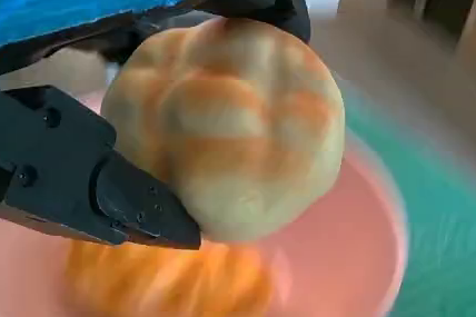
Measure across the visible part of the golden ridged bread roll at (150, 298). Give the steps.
True span ≈ 9.2 cm
Edges: (70, 286), (264, 315)
Apparent span = √((264 - 70)² + (315 - 286)²) = 196 px
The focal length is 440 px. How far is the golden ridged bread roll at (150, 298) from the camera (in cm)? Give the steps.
Depth = focal length × true span / apparent span = 440 × 9.2 / 196 = 20.7 cm
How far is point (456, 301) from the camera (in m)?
0.274
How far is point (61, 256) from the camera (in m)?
0.219
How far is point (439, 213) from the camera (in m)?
0.345
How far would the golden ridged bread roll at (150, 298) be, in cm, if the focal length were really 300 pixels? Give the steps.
Depth = focal length × true span / apparent span = 300 × 9.2 / 196 = 14.1 cm
